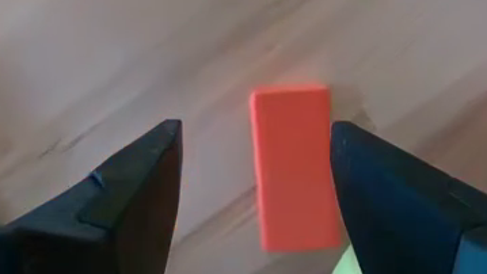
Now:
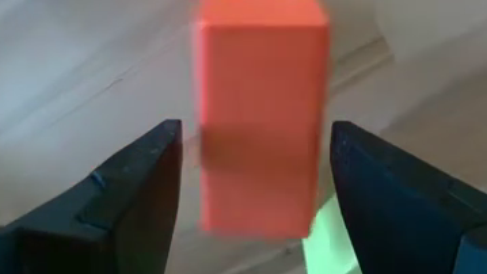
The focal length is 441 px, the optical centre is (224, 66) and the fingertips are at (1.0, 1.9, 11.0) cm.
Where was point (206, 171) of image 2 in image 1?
[263, 205]
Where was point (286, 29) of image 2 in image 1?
[304, 90]
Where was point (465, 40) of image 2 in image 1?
[421, 110]
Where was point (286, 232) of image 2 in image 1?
[321, 247]
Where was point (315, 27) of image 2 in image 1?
[320, 89]
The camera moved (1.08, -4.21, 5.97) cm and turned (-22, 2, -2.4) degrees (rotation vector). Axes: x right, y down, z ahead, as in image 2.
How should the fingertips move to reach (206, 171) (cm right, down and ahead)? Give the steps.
Match in image 1: (263, 205)
Lens distortion: small
Corrected for the turn = (263, 205) rotated by (22, -2, 2.4) degrees = (244, 32)
Shift in y = 32 − 171 = -139 px
Pixels from centre = 32 − 66 = -34 px
Depth = (focal length × move down − pixels from centre × move ahead) ÷ shift = (441 × (-4.21) − (-34) × 5.97) ÷ (-139) = (-1856.61 − (-202.98)) ÷ (-139) = -1653.63 ÷ (-139) = 11.9 cm
Right of the camera = (x − centre x) × depth ÷ focal length = (206 − 224) × 11.9 ÷ 441 = -0.5 cm
Down from the camera = (y − centre y) × depth ÷ focal length = (171 − 66) × 11.9 ÷ 441 = 2.8 cm
From the fingertips = (right, down, depth) − fingertips = (-0.5, 2.8, 11.9) − (1.0, 1.9, 11.0) = (-1.5, 0.9, 0.9) cm
If I closed now, would that point be between the fingertips? maybe
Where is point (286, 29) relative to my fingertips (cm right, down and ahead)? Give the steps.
Match in image 1: (304, 90)
Lens distortion: small
Corrected for the turn = (304, 90) rotated by (22, -2, 2.4) degrees = (294, -81)
Shift in y = -81 − 29 = -110 px
Pixels from centre = -81 − 66 = -147 px
Depth = (focal length × move down − pixels from centre × move ahead) ÷ shift = (441 × (-4.21) − (-147) × 5.97) ÷ (-110) = (-1856.61 − (-877.59)) ÷ (-110) = -979.02 ÷ (-110) = 8.9 cm
Right of the camera = (x − centre x) × depth ÷ focal length = (286 − 224) × 8.9 ÷ 441 = 1.3 cm
Down from the camera = (y − centre y) × depth ÷ focal length = (29 − 66) × 8.9 ÷ 441 = -0.7 cm
From the fingertips = (right, down, depth) − fingertips = (1.3, -0.7, 8.9) − (1.0, 1.9, 11.0) = (0.3, -2.6, -2.1) cm
If I closed now, would that point be between the fingertips? no
